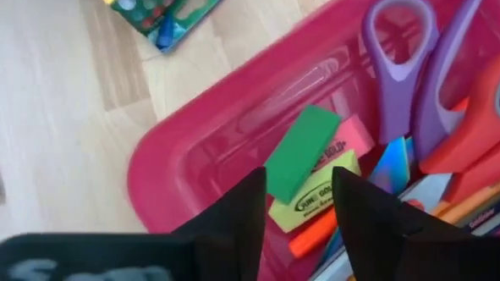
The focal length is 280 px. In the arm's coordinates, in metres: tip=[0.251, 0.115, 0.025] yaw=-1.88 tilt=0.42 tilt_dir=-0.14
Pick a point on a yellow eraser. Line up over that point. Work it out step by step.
Yellow eraser: pixel (313, 200)
Where the gripper would land: (298, 172)
Error right in the image ≈ 0.007 m
Error up in the image ≈ -0.013 m
Image right, in the arm's axes = (cos(yaw), sin(yaw)) = (cos(-1.88), sin(-1.88)) = (-0.304, -0.953)
Image up, in the arm's axes = (-sin(yaw), cos(yaw)) = (0.953, -0.304)
Move = error right * image right + error up * image up = 0.007 * (-0.304, -0.953) + (-0.013) * (0.953, -0.304) = (-0.015, -0.003) m
Target = tip + move = (0.251, 0.115) + (-0.015, -0.003) = (0.236, 0.112) m
Length of the move = sqrt((-0.015)^2 + (-0.003)^2) = 0.015 m
Lined up already (within 0.02 m)? 0.015 < 0.02, so yes
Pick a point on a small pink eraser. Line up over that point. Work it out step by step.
Small pink eraser: pixel (352, 138)
Where the gripper would land: (298, 172)
Error right in the image ≈ 0.026 m
Error up in the image ≈ 0.016 m
Image right, in the arm's axes = (cos(yaw), sin(yaw)) = (cos(-1.88), sin(-1.88)) = (-0.304, -0.953)
Image up, in the arm's axes = (-sin(yaw), cos(yaw)) = (0.953, -0.304)
Move = error right * image right + error up * image up = 0.026 * (-0.304, -0.953) + 0.016 * (0.953, -0.304) = (0.007, -0.030) m
Target = tip + move = (0.251, 0.115) + (0.007, -0.030) = (0.258, 0.085) m
Length of the move = sqrt(0.007^2 + (-0.030)^2) = 0.031 m
Lined up already (within 0.02 m)? 0.031 >= 0.02, so no
